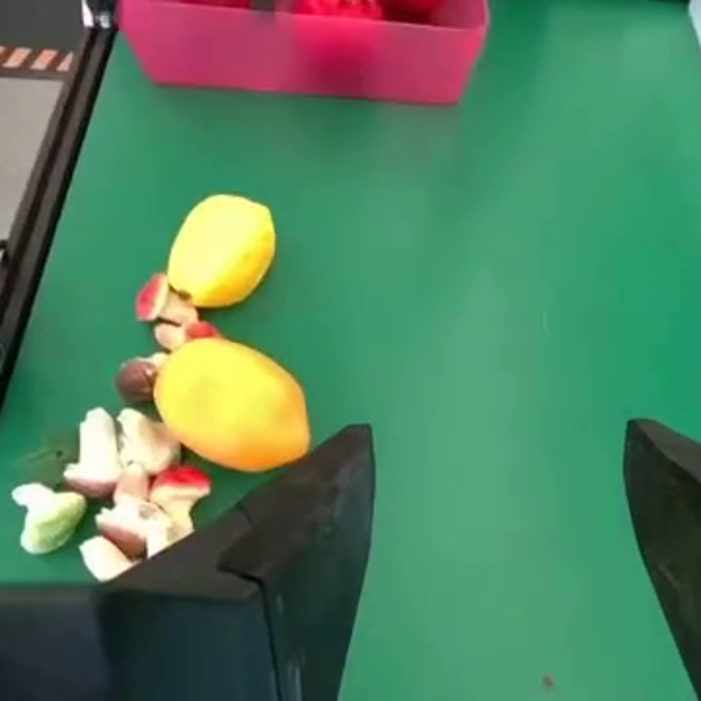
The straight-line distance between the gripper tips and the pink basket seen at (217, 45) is 0.430 metres.
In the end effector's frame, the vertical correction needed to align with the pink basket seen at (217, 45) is 0.098 metres up.
